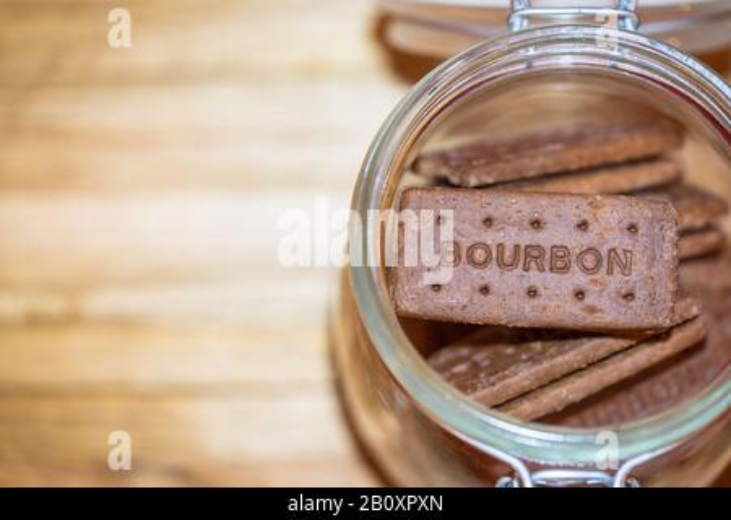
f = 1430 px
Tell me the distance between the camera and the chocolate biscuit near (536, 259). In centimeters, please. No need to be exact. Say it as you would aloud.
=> Thirty-one centimetres.
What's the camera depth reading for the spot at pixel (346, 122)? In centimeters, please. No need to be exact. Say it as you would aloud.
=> Forty centimetres.
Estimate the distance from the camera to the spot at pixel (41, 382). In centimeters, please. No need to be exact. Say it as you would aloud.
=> Forty centimetres.
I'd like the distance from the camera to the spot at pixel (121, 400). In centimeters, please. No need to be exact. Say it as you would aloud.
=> Forty centimetres.
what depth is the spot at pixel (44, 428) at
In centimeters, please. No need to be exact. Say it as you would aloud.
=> Forty centimetres.
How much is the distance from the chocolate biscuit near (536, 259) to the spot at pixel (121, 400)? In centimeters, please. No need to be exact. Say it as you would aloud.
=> Fourteen centimetres.
